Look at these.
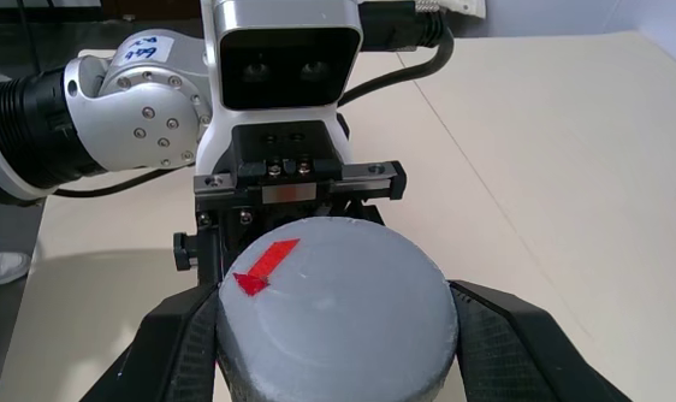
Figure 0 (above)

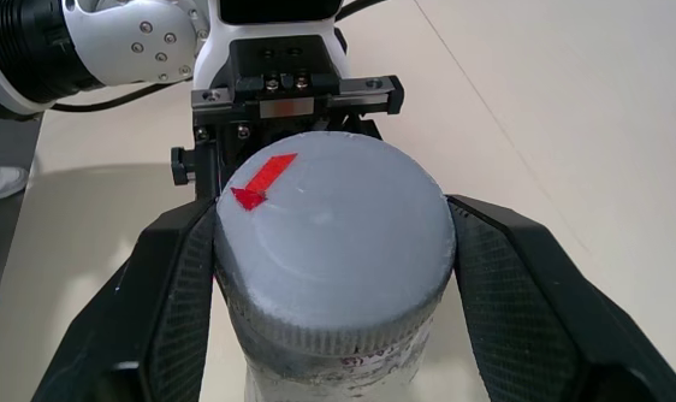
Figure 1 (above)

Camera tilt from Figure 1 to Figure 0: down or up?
up

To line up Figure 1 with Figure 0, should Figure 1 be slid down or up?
down

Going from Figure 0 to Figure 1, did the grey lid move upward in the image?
yes

